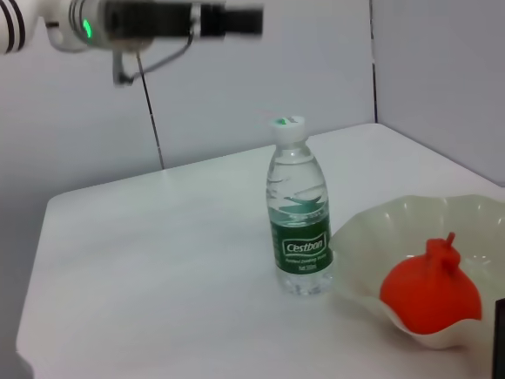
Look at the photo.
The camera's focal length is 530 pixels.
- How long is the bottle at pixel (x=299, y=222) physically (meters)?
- 0.181 m.
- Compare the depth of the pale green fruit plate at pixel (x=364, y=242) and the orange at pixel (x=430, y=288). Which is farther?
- The pale green fruit plate.
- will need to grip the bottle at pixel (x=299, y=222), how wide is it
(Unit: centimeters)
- 5.9 cm.
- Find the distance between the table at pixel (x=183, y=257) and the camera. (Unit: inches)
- 25.4 in.
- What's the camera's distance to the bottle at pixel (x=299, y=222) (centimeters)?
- 50.0 cm.
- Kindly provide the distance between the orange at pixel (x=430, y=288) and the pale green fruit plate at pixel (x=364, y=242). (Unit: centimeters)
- 11.4 cm.
